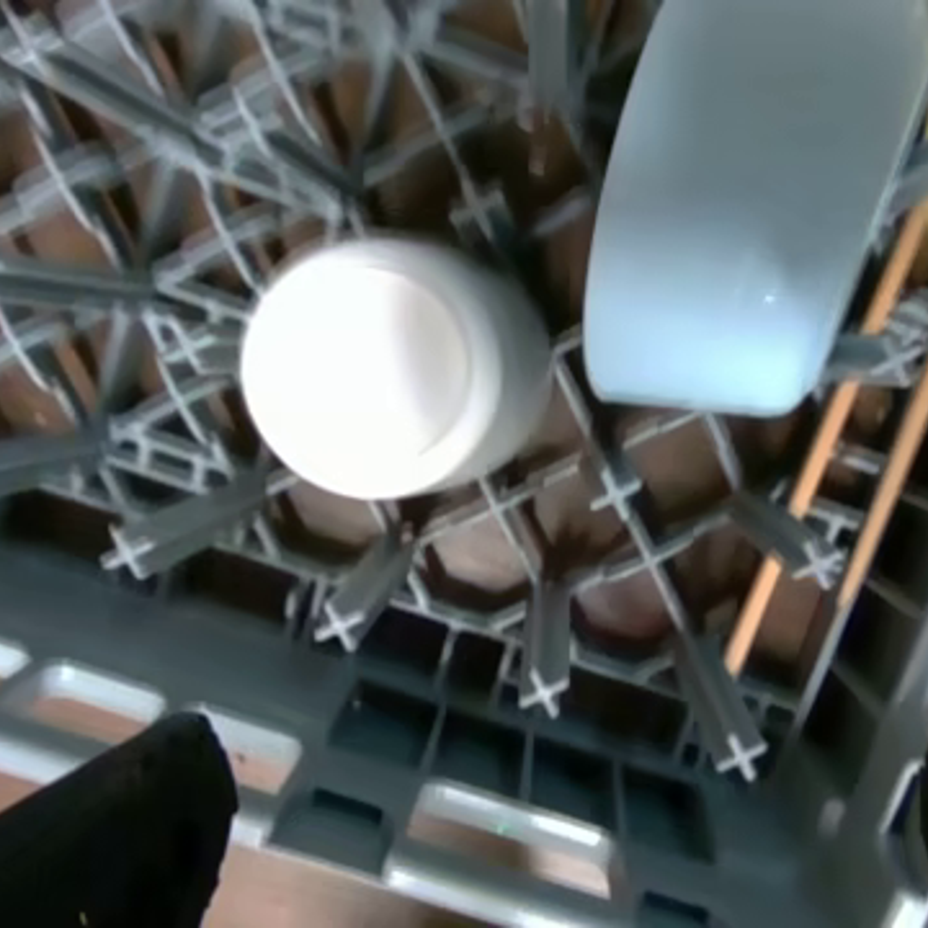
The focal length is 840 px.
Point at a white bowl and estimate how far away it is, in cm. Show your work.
Location: (395, 338)
Edges: (395, 241), (395, 496)
Span in the image = 496 - 241 = 255 px
Actual span: about 5.5 cm
Distance = focal length * actual span / span in the image = 840 * 5.5 / 255 = 18.1 cm
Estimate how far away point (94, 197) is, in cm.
26.2
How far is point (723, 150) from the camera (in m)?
0.154
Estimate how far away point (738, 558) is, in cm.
29.6
